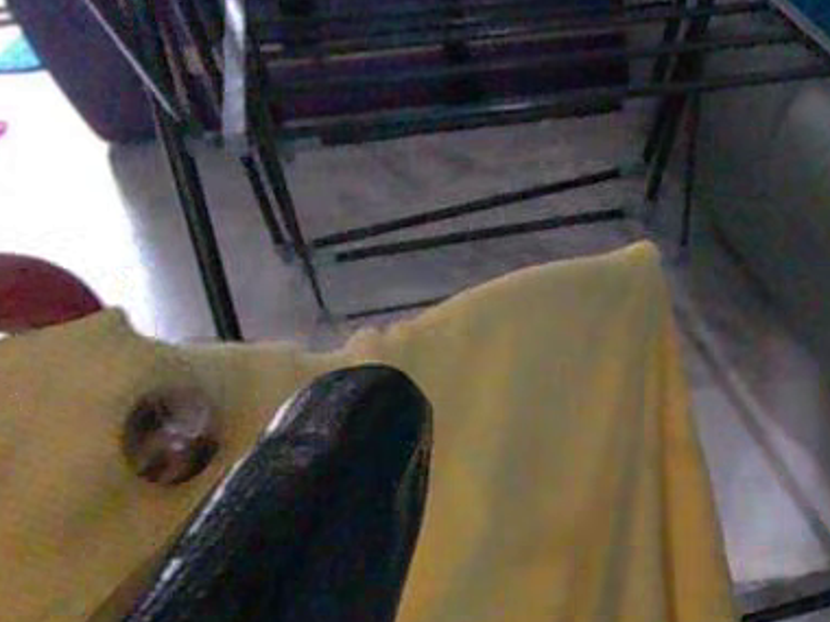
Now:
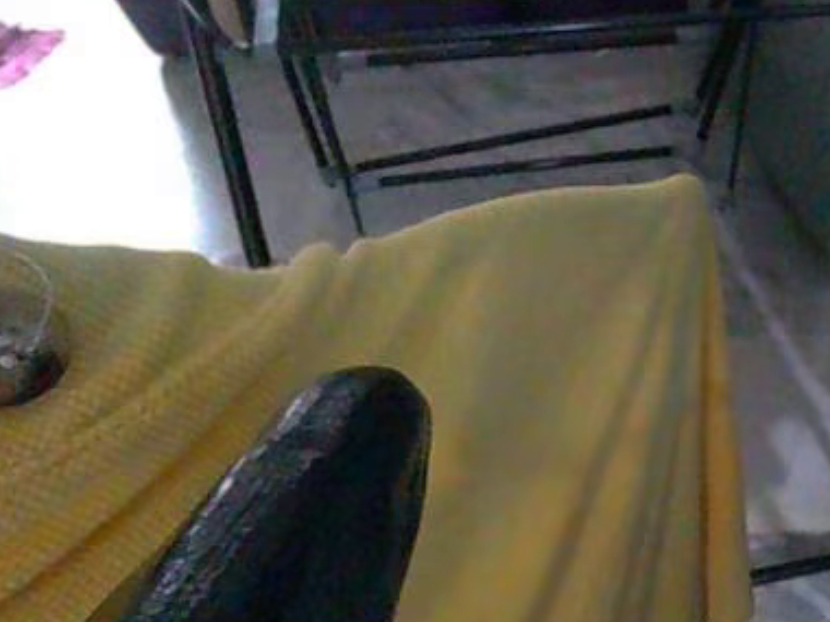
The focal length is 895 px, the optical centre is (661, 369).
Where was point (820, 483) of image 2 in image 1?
[790, 528]
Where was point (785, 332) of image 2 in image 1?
[742, 381]
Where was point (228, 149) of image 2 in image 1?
[200, 234]
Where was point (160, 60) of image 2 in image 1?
[107, 146]
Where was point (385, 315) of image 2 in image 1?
hidden
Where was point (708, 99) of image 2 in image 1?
[655, 162]
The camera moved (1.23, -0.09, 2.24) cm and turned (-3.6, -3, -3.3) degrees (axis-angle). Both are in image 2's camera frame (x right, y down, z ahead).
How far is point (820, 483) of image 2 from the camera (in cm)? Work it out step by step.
Same point in image 1: (790, 528)
Lens distortion: small
With the camera's turn undone = (790, 528) rotated by (3.6, 3, 3.3) degrees = (829, 480)
Parallax in x = 829 − 820 = 9 px, too small to triangulate
Depth by eye ≈ 95.5 cm
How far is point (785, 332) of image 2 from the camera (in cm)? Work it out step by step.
Same point in image 1: (742, 381)
Lens distortion: small
With the camera's turn undone = (742, 381) rotated by (3.6, 3, 3.3) degrees = (790, 331)
Parallax in x = 790 − 785 = 5 px, too small to triangulate
Depth by eye ≈ 109.8 cm
